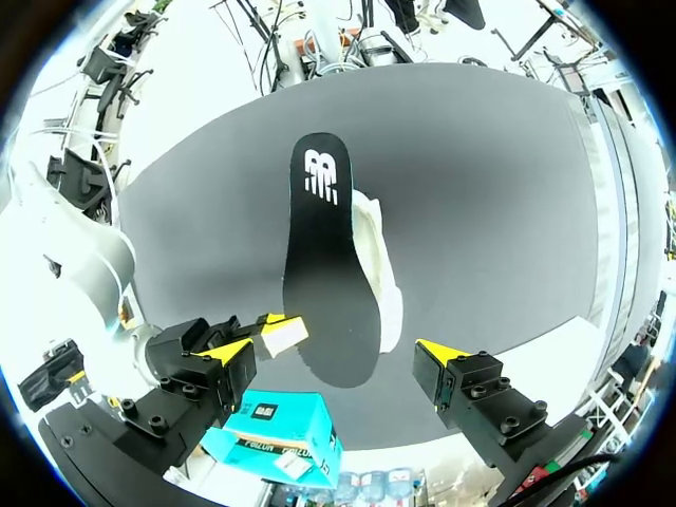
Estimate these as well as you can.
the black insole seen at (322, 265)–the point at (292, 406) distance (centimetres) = 42.3
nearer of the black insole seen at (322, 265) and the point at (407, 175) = black insole seen at (322, 265)
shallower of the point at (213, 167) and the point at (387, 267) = point at (387, 267)
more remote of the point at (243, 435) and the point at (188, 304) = point at (243, 435)
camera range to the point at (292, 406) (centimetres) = 43.4
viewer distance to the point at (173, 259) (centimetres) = 47.1
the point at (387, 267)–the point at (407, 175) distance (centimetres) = 17.9
